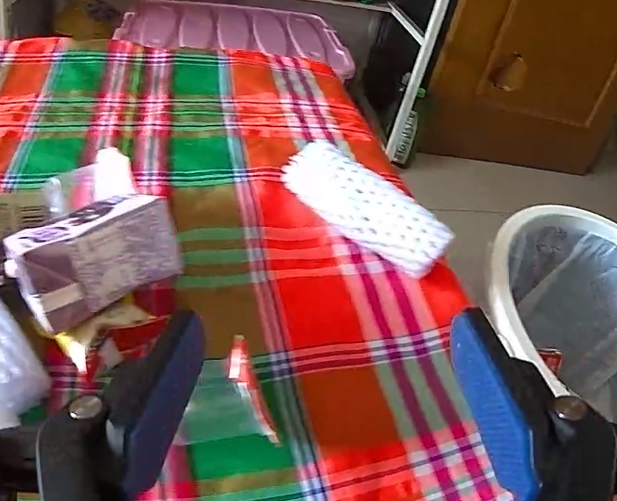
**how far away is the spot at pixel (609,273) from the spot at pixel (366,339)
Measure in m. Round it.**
It comes to 0.29 m.

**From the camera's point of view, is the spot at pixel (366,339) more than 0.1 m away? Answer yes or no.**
yes

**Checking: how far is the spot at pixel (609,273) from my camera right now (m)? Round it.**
The depth is 0.37 m.

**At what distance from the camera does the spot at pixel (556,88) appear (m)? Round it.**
The depth is 1.20 m.

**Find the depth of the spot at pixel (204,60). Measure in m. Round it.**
Roughly 0.38 m from the viewpoint.

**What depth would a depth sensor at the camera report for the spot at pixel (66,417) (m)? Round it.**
It's roughly 0.07 m from the lens.

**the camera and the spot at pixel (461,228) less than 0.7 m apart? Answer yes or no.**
no

